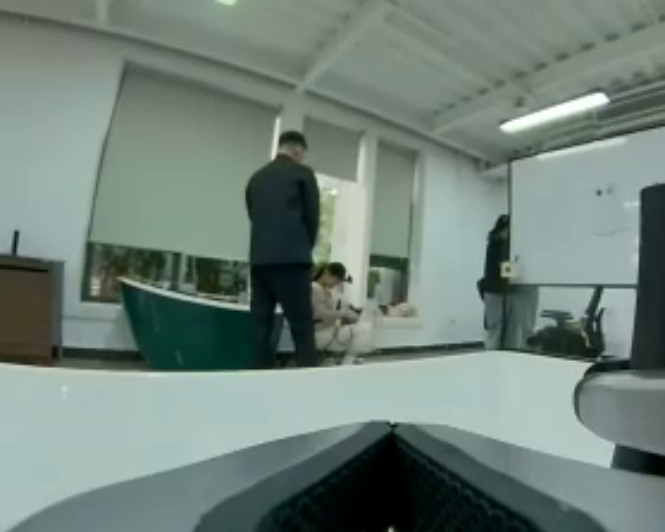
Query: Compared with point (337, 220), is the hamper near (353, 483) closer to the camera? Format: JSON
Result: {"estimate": null}
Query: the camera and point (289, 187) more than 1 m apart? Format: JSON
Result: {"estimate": true}
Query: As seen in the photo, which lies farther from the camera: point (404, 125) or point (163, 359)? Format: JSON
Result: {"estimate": "point (404, 125)"}
